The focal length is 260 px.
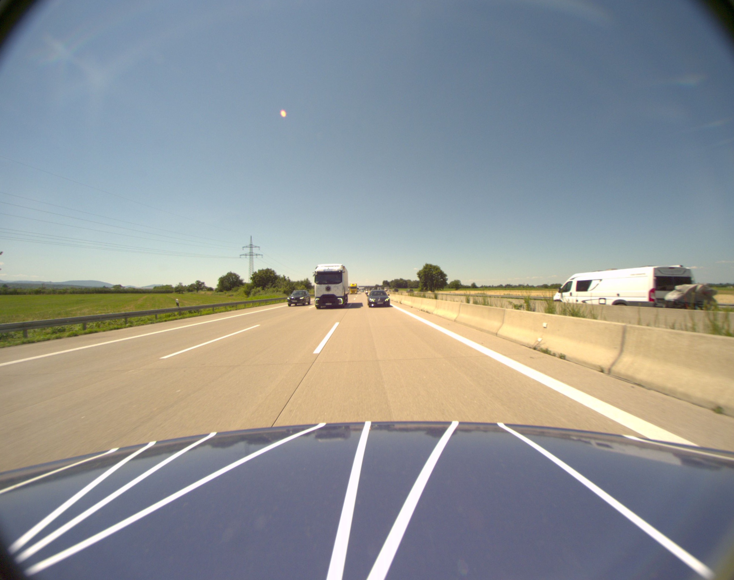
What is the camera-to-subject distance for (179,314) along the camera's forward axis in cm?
2093

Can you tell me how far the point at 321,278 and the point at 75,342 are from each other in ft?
50.2

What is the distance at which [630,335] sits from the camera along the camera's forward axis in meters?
6.12

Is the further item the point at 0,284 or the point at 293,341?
the point at 0,284

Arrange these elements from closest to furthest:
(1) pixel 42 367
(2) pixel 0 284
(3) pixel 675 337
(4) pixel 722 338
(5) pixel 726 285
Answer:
(4) pixel 722 338 → (3) pixel 675 337 → (1) pixel 42 367 → (5) pixel 726 285 → (2) pixel 0 284

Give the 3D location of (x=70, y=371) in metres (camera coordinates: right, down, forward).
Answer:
(-6.86, 1.81, 5.94)

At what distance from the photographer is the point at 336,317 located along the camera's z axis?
1561 cm

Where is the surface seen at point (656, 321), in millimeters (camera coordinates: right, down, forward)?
(6281, 627, 5613)

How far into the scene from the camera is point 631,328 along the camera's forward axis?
615cm

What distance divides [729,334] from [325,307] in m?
20.1

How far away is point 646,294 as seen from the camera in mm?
11698

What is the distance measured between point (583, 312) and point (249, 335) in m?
11.1

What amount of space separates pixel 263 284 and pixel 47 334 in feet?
225

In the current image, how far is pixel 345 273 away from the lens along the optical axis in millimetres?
24017

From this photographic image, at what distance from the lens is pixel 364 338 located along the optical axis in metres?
8.65

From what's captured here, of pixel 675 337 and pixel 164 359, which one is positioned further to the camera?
pixel 164 359

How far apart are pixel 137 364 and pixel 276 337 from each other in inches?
152

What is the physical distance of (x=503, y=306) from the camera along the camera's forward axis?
1161cm

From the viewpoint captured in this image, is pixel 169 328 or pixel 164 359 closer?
pixel 164 359

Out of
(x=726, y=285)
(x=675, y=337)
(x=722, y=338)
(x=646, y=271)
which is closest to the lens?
(x=722, y=338)

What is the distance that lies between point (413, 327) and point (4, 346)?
14.8m

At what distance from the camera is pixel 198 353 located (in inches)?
286

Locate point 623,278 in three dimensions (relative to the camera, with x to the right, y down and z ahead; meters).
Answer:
(12.65, -0.70, 12.79)
